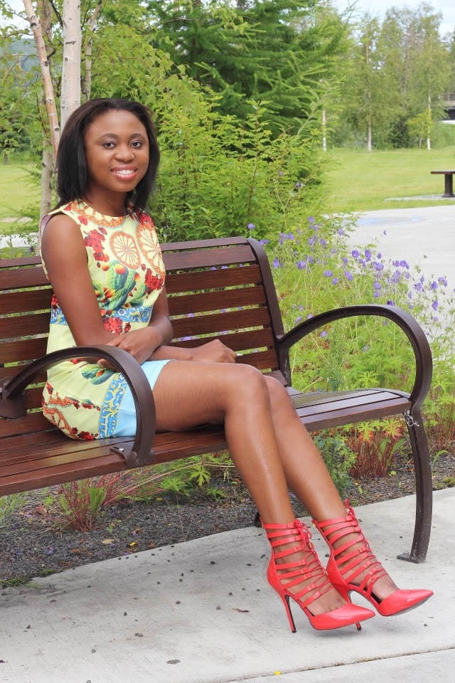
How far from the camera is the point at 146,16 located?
1065 centimetres

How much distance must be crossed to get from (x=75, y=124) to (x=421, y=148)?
54.1 metres

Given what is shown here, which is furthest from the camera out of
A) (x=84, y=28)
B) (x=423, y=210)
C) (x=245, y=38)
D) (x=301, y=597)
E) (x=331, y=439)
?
(x=423, y=210)

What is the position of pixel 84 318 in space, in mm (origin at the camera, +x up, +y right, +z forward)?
(67, -416, 2736)

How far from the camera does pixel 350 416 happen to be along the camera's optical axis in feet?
9.50

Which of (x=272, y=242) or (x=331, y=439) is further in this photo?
(x=272, y=242)

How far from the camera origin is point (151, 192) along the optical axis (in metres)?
3.14

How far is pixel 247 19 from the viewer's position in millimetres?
11602

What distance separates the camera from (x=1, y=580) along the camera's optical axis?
2992 millimetres

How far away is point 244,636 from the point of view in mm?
2521

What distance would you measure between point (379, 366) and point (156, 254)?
1.65m

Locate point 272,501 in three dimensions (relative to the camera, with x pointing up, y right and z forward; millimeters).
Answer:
(-416, 118, 2459)

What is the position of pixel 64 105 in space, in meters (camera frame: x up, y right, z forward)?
(1.09, -0.75, 4.34)

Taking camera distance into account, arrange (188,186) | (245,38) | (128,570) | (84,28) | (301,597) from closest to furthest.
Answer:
1. (301,597)
2. (128,570)
3. (84,28)
4. (188,186)
5. (245,38)

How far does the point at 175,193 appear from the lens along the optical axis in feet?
23.0

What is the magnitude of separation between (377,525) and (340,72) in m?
11.3

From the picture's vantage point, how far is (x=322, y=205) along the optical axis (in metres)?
8.36

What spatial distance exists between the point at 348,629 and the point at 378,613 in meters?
0.12

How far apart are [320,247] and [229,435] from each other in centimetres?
393

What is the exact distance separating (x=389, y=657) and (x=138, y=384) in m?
0.94

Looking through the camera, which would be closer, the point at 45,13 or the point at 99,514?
the point at 99,514

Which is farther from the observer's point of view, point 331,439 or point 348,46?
point 348,46

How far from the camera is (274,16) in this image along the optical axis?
11.8 metres
